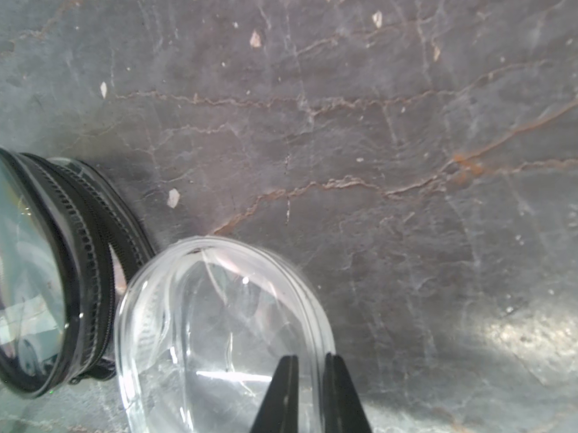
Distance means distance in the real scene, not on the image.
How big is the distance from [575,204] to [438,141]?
0.04m

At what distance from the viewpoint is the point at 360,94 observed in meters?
0.10

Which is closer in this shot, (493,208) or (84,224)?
(493,208)

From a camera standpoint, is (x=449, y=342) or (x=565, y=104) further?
(x=449, y=342)

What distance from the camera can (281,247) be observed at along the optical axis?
122mm

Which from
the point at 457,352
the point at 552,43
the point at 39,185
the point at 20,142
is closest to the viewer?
the point at 552,43

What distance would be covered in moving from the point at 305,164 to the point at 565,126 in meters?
0.09

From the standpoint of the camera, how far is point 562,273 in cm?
8.9

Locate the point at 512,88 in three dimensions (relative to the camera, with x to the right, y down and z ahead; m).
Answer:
(0.072, -0.038, 0.088)

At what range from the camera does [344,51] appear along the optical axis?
0.10 m

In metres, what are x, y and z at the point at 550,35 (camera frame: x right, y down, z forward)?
(0.080, -0.052, 0.083)

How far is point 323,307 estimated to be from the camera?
119 mm

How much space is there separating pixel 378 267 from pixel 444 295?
25 millimetres

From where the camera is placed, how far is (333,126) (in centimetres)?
10.9

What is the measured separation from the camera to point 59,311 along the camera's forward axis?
115 mm

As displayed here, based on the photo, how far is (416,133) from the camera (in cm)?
9.9

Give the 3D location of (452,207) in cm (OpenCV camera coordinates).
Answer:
(5.7, -0.3, 9.8)

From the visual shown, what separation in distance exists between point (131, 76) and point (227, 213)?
2.94 inches

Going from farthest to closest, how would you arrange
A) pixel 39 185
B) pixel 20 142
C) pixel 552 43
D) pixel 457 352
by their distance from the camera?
1. pixel 20 142
2. pixel 39 185
3. pixel 457 352
4. pixel 552 43

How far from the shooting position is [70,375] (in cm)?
12.3

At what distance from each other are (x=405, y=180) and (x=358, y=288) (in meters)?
0.04

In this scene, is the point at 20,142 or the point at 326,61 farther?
the point at 20,142
